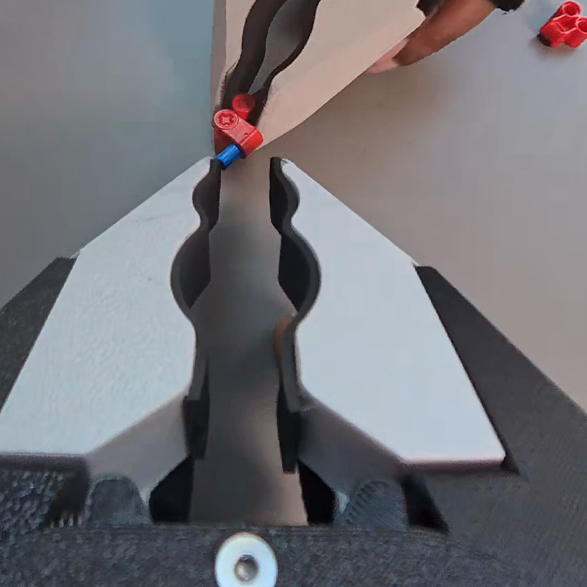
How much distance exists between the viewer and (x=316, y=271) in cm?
9.5

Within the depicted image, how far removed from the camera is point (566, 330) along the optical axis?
17.0 cm

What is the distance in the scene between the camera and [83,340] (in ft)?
0.26

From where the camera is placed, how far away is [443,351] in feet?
0.27

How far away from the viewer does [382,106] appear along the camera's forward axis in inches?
6.83

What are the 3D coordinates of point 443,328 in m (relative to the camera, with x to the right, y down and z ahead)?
(0.023, 0.004, 0.086)

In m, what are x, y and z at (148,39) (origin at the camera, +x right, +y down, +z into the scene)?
(-0.052, -0.092, 0.166)

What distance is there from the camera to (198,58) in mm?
167

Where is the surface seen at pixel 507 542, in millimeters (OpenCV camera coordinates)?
(22, 25, 63)

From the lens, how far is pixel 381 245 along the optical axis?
0.10 m

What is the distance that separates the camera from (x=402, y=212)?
169 mm

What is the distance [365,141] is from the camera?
17.1cm
